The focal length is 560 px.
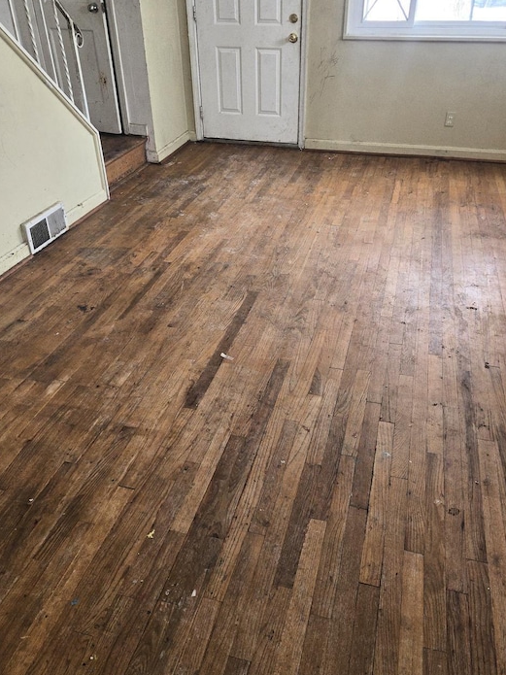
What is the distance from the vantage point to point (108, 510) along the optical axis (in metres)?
1.93

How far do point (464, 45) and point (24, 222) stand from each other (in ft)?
11.9

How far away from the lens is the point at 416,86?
4.68m

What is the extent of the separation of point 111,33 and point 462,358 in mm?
3751

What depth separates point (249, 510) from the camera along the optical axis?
6.35 feet

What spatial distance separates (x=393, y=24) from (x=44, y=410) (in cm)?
415

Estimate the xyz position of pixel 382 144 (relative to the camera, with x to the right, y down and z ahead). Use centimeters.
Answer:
(116, -173, 500)

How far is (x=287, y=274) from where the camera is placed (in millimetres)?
3332

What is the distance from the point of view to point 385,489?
2007 mm

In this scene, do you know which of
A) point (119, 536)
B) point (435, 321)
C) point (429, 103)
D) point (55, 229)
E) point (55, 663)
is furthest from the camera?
point (429, 103)

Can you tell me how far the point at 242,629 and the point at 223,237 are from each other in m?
2.63

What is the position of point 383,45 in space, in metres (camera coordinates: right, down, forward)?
(1.07, -2.41, 4.57)

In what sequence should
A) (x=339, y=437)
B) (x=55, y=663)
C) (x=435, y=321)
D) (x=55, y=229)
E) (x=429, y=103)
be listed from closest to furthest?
(x=55, y=663) → (x=339, y=437) → (x=435, y=321) → (x=55, y=229) → (x=429, y=103)

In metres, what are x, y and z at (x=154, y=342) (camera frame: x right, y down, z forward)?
(-0.48, 0.02, 2.77)

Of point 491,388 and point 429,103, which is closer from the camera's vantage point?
point 491,388

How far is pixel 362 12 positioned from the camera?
457 cm

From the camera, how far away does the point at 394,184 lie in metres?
4.51

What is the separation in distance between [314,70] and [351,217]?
171 cm

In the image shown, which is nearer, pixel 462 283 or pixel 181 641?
pixel 181 641

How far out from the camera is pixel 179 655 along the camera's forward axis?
1.54m

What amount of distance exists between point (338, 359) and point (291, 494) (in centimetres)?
83

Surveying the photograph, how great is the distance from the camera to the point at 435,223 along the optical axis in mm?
3868

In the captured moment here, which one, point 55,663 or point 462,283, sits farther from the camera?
point 462,283
